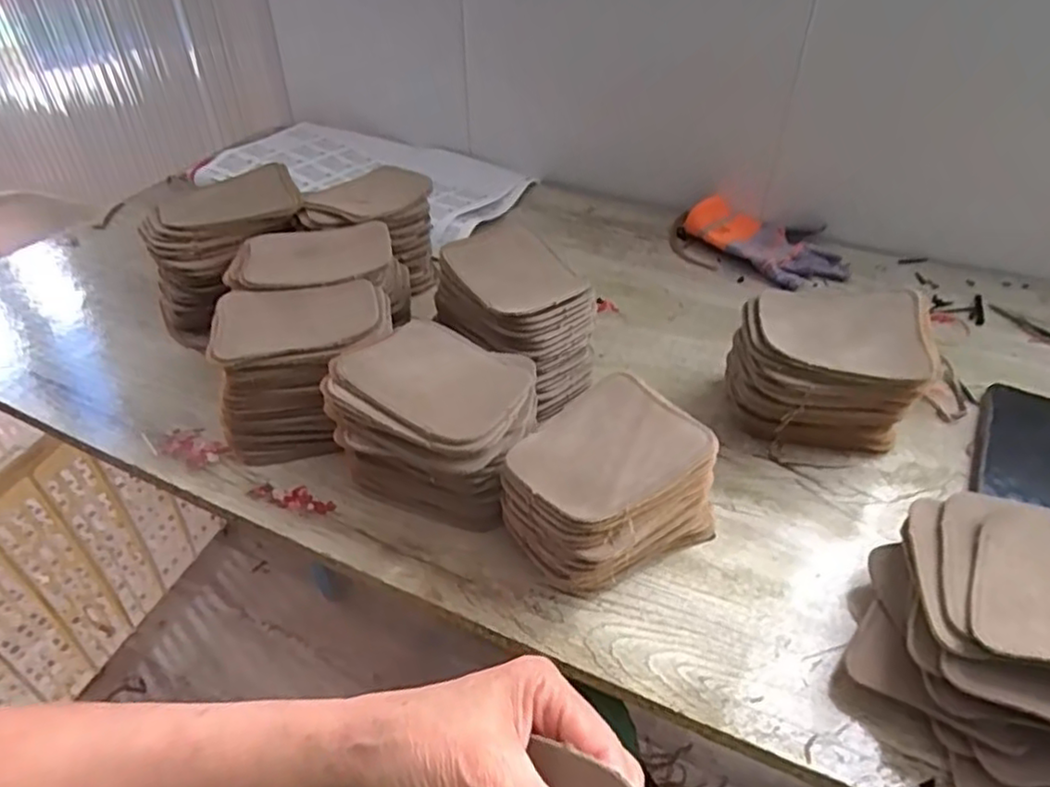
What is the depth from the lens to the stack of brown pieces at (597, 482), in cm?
45.0
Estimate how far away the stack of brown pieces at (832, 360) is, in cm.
53.6
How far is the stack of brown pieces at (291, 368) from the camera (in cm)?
54.0
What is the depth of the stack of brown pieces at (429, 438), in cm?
48.9
